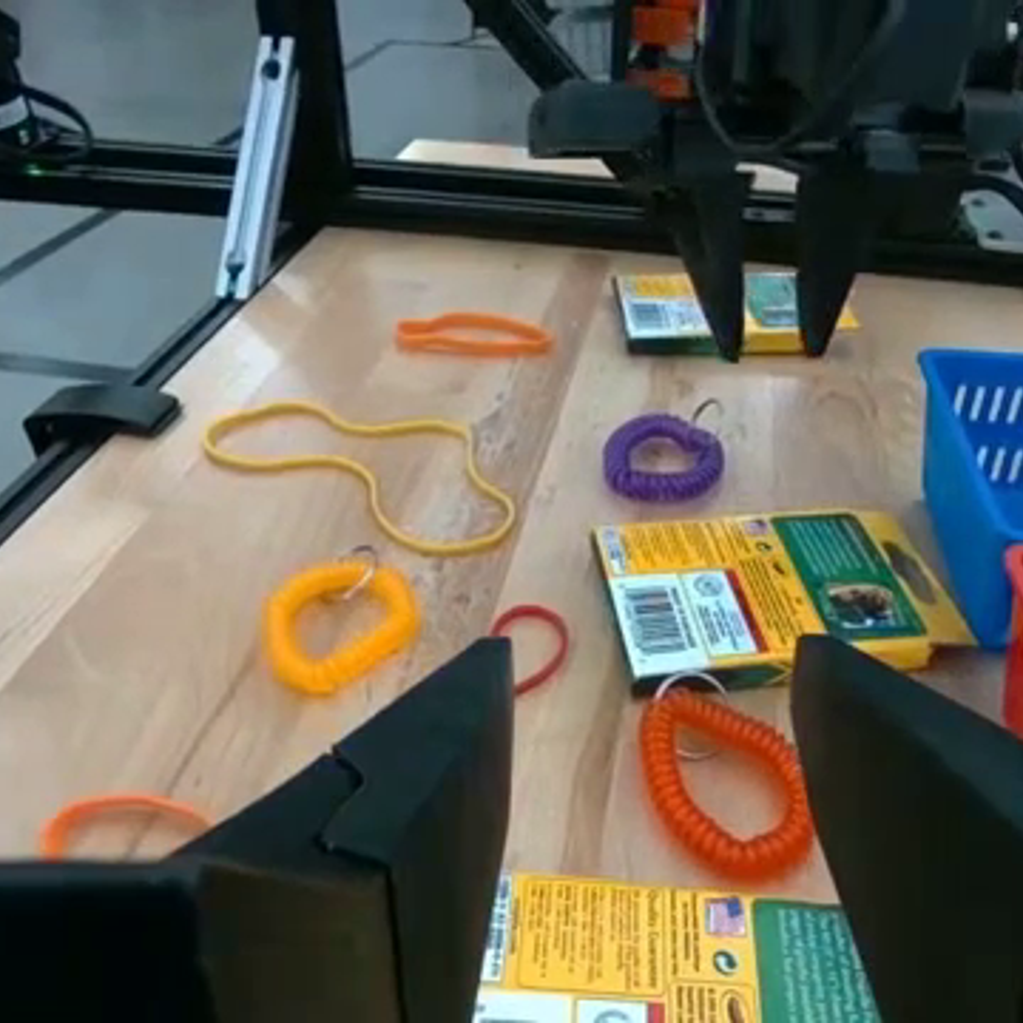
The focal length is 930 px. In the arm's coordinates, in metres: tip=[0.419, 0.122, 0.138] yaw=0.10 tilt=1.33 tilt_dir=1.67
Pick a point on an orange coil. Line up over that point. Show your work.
Orange coil: at (757, 856)
Where the gripper would land: below the picture
Error right in the picture ≈ 0.040 m
Error up in the picture ≈ 0.066 m
Picture right, in the arm's axes = (cos(yaw), sin(yaw)) = (cos(0.10), sin(0.10)) = (0.995, 0.100)
Picture up, in the arm's axes = (-sin(yaw), cos(yaw)) = (-0.100, 0.995)
Move = error right × picture right + error up × picture up = 0.040 × (0.995, 0.100) + 0.066 × (-0.100, 0.995) = (0.033, 0.070) m
New position = tip + move = (0.419, 0.122) + (0.033, 0.070) = (0.452, 0.192) m
Distance to move = √(0.033² + 0.070²) = 0.077 m
Lined up before moving (within 0.02 m)? 0.077 ≥ 0.02, so no
